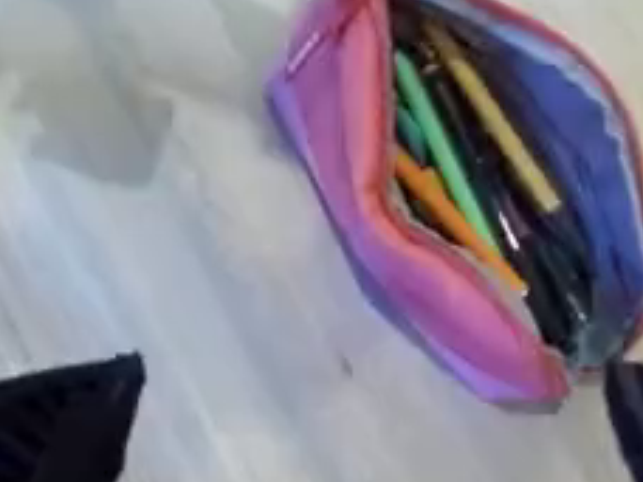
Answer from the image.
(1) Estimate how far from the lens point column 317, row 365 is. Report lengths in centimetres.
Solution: 48.7 cm
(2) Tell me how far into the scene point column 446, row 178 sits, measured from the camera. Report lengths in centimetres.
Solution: 47.7 cm
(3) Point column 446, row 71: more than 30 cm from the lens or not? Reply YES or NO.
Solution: YES
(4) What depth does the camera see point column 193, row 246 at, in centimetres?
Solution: 50.1 cm
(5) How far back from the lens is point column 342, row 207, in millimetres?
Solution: 473 mm
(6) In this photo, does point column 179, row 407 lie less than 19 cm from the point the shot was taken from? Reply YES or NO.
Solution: NO
